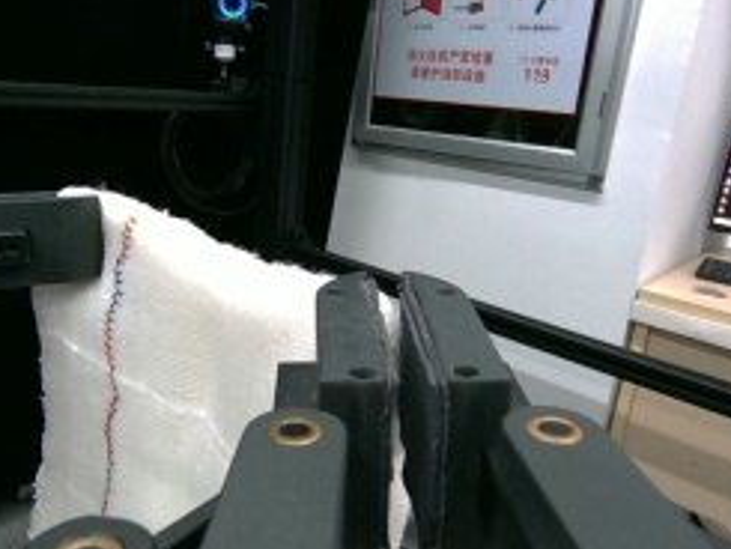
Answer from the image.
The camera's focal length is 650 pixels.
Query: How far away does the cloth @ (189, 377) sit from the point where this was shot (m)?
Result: The cloth @ (189, 377) sits about 0.17 m away.
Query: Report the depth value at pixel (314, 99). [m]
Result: I'd estimate 1.41 m.
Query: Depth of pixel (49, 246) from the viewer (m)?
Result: It's roughly 0.17 m from the lens.
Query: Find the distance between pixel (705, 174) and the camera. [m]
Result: Looks like 1.43 m.
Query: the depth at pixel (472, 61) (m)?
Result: Estimated at 1.37 m.
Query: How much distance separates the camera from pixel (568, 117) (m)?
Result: 1.28 m from the camera.
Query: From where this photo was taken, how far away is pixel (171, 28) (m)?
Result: Around 1.28 m.
